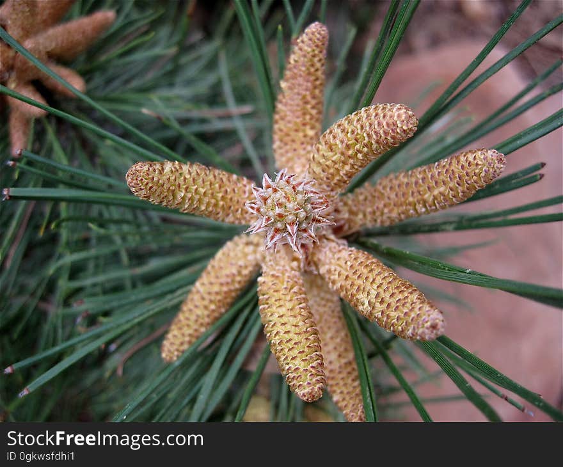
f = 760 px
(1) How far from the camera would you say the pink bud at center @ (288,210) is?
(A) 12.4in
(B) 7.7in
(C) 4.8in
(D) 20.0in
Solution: (C)
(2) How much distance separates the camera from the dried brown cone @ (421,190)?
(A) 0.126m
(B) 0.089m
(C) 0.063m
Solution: (A)
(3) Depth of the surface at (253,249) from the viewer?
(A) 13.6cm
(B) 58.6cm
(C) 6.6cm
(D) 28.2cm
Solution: (A)
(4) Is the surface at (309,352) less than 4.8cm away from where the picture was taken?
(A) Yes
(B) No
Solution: (B)
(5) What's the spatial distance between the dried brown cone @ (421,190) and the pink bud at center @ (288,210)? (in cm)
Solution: 2.3cm.
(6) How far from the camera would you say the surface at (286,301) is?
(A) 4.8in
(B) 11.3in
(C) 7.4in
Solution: (A)
